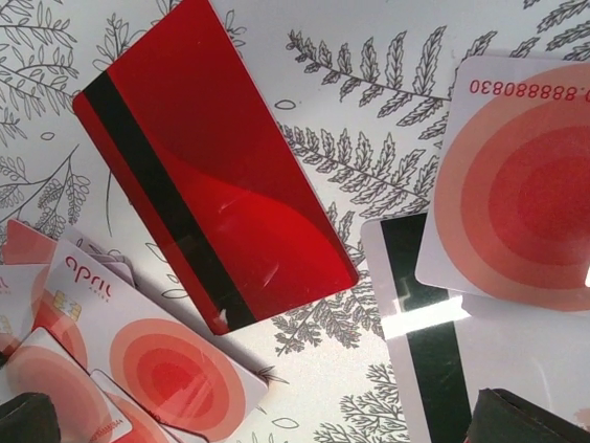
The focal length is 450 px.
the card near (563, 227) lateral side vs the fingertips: right
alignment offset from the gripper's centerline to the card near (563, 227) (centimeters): right 6.5, up 3.4
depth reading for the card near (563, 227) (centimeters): 9.9
